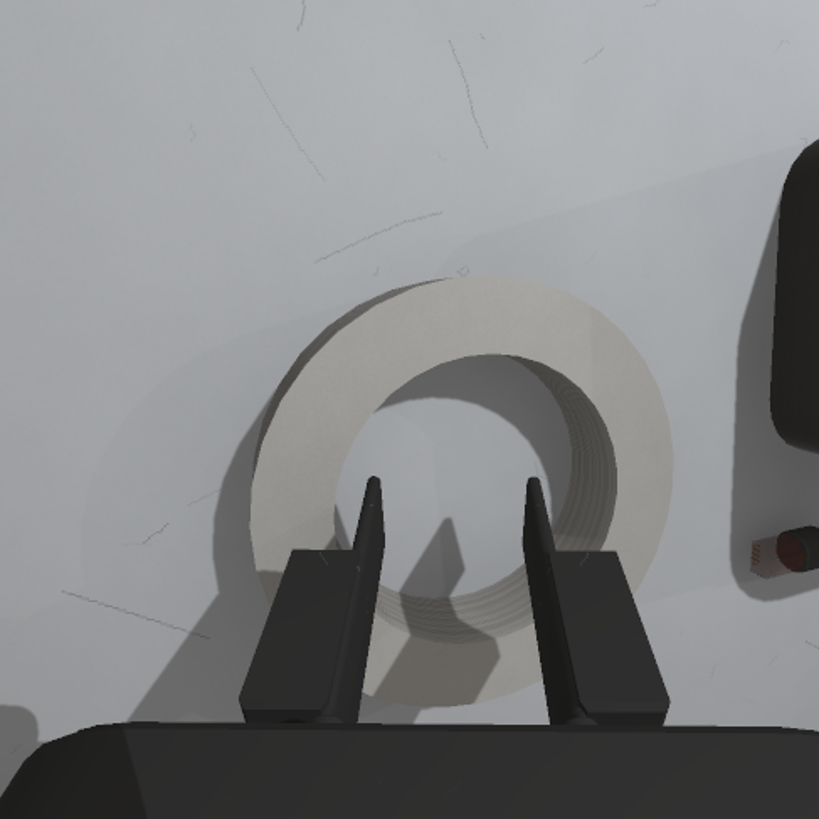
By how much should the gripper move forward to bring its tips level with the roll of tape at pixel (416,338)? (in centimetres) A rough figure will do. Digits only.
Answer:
1
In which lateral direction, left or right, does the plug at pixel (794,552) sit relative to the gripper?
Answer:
right
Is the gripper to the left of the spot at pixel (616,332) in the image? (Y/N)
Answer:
Y
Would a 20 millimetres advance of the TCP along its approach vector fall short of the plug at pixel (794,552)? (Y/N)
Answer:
Y
